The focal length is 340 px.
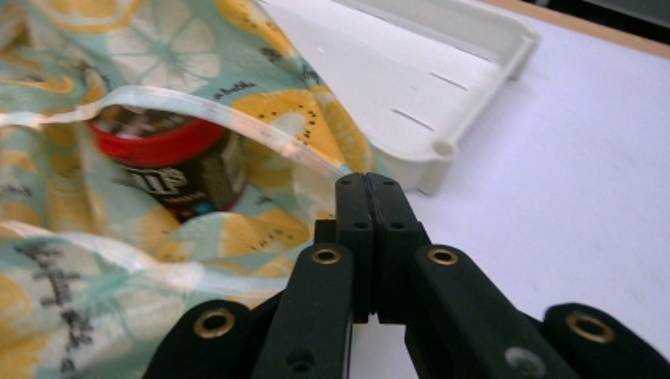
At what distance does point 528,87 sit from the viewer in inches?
11.63

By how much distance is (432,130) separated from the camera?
25.9 cm

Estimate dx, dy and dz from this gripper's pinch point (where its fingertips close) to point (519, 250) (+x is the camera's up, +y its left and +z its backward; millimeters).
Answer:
(-27, -102, -91)

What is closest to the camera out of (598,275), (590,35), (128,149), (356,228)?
(356,228)

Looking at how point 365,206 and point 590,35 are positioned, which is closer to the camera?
point 365,206

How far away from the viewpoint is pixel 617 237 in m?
0.210

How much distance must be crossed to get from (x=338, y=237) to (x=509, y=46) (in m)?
0.302

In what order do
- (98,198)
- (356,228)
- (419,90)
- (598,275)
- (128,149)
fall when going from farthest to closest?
1. (419,90)
2. (598,275)
3. (98,198)
4. (128,149)
5. (356,228)

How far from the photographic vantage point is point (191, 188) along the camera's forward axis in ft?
0.562

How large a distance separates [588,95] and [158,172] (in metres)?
0.335

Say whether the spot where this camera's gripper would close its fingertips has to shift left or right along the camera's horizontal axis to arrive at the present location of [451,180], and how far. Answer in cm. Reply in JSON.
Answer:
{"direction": "right", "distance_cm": 7.1}

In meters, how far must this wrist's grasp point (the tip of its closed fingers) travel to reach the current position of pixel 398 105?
0.185

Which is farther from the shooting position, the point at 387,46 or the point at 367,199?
the point at 387,46

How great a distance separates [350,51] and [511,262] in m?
0.225

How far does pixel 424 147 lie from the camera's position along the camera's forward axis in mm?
247

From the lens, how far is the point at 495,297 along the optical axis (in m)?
0.060

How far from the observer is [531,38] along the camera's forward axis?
10.87 inches

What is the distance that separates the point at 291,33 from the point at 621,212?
0.303 metres

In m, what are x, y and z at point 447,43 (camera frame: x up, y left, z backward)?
(0.142, -0.110, -0.329)

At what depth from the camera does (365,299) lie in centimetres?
8.1

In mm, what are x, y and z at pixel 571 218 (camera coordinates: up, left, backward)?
(-18, -152, -217)

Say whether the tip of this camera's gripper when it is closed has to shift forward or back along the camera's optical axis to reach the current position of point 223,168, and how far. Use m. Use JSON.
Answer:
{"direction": "forward", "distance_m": 0.061}

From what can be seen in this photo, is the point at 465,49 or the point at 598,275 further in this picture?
the point at 465,49

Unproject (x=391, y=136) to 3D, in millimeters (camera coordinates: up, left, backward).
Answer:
(40, -42, -253)

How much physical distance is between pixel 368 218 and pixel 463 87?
246 mm

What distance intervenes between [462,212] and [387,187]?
5.25 inches

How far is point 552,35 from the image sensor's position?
34.7 cm
